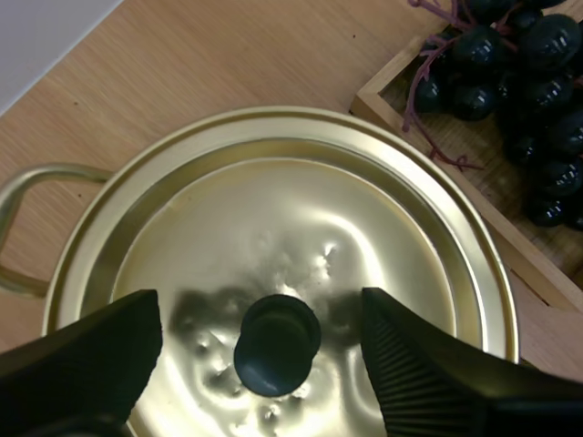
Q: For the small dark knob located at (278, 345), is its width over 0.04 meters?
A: no
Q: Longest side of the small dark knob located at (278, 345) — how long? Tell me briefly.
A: It measures roughly 0.033 meters.
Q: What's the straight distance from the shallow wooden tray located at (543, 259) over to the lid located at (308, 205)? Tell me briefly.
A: Estimated: 0.130 meters.
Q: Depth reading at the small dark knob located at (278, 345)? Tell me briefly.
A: I'd estimate 0.101 meters.
